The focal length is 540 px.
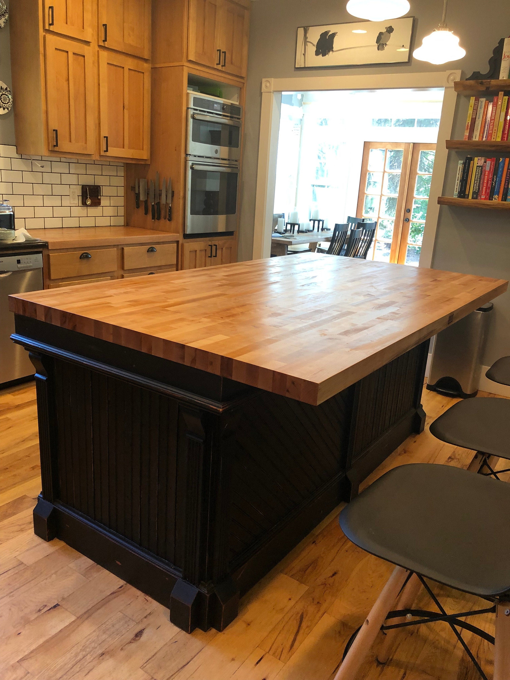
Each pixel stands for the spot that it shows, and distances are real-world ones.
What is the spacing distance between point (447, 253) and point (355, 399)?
2.09 metres

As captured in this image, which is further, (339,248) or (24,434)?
(339,248)

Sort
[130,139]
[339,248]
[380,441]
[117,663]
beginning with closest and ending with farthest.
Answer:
[117,663] → [380,441] → [130,139] → [339,248]

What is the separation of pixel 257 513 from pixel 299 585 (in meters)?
0.32

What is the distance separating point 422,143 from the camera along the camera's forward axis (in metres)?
8.16

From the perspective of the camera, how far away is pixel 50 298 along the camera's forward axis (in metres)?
1.64

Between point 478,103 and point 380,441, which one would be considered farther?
point 478,103

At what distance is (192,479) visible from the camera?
1.49 m

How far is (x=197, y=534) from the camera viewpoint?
1510 millimetres

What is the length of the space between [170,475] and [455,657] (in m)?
0.97

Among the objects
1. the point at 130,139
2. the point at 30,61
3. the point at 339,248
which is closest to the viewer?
the point at 30,61

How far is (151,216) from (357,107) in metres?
5.64

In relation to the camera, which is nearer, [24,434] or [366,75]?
[24,434]

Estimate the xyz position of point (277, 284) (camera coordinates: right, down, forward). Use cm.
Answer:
(9, -22, 216)

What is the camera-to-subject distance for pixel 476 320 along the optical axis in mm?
3537

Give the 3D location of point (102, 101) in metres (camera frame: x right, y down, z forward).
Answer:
(-1.07, -1.67, 3.75)

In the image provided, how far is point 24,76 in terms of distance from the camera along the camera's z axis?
3.42 metres

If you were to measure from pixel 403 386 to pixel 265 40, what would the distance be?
3.12 m

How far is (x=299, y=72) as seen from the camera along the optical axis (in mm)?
4180

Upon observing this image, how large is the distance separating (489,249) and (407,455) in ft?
5.54

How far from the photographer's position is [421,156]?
27.0 feet

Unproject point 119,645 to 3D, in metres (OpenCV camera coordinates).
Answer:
(-0.38, 0.86, 1.52)

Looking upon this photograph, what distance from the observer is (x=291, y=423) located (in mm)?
1809
